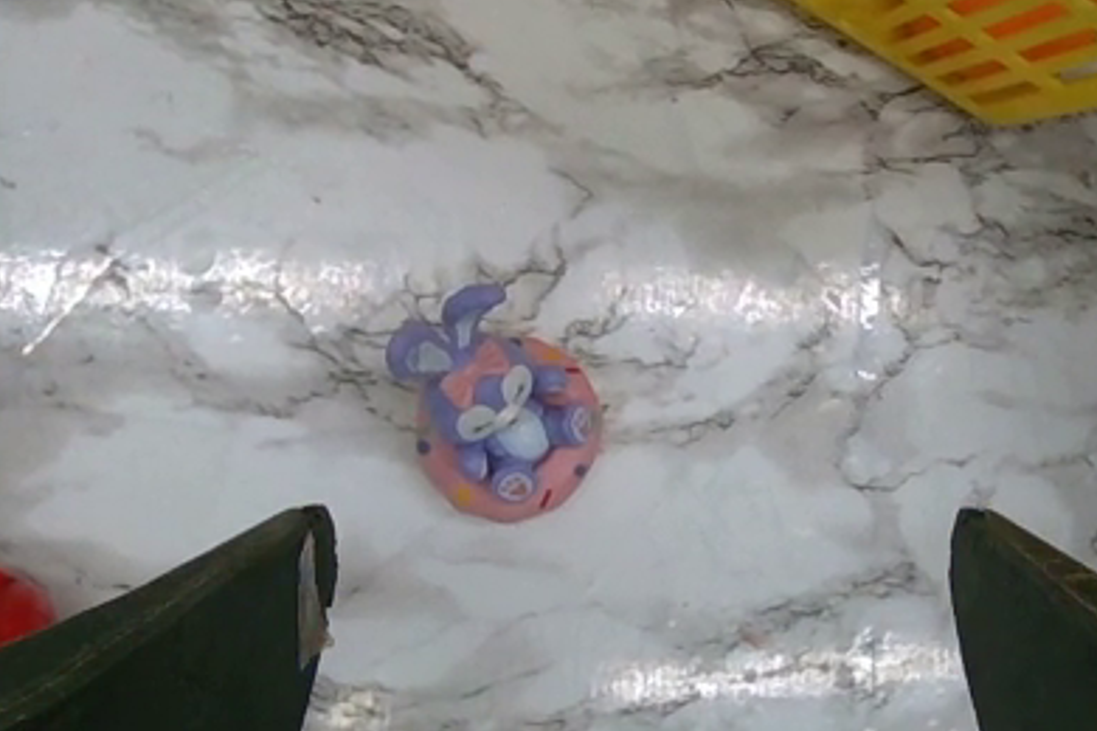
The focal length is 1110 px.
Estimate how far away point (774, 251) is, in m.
0.412
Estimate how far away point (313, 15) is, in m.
0.364
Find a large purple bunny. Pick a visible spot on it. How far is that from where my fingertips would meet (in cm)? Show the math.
Where the fingertips would meet: pixel (638, 534), depth ≈ 14.9 cm
Large purple bunny: pixel (499, 417), depth ≈ 33.9 cm
Forward = object depth - fingertip depth = 33.9 - 14.9 = 19.0 cm
Right of the fingertips ≈ -5.1 cm
Down from the fingertips ≈ -1.2 cm
Distance = √(forward² + right² + down²) = √(19.0² + (-5.1)² + (-1.2)²) = 19.7 cm
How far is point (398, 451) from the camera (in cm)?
37.1
